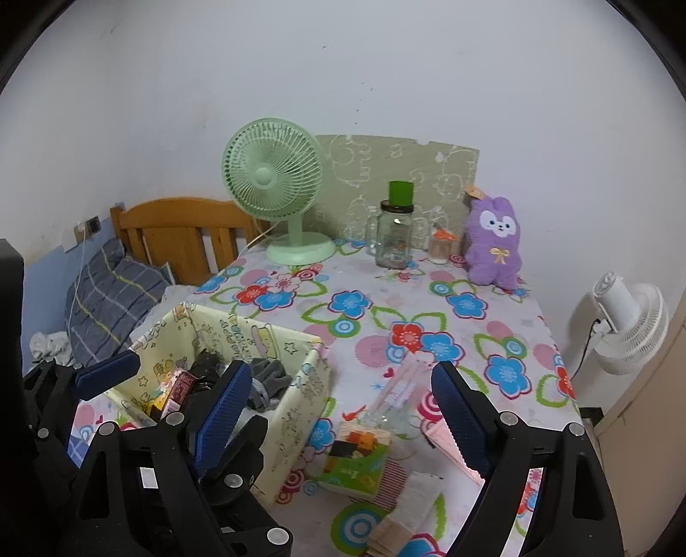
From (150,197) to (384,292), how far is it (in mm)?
1018

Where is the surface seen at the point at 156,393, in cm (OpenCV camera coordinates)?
(-21.4, 11.6, 23.5)

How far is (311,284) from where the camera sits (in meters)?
0.512

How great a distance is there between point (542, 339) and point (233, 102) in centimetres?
94.7

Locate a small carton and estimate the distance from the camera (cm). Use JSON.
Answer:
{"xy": [356, 463], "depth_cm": 20.3}

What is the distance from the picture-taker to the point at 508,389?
0.943ft

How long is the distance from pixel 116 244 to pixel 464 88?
1.494 m

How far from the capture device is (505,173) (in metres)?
0.499

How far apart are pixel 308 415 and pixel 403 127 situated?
61.1 centimetres

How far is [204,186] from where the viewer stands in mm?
749

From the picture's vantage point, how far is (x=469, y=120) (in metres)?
0.461

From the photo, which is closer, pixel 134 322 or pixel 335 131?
pixel 335 131

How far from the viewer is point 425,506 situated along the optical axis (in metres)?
0.169

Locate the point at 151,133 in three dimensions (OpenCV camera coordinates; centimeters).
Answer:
(-72.8, -61.5, 67.9)

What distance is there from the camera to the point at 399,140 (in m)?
0.541

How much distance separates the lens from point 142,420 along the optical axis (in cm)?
15.0

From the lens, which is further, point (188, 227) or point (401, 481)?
point (188, 227)

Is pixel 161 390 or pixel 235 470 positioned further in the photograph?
pixel 161 390
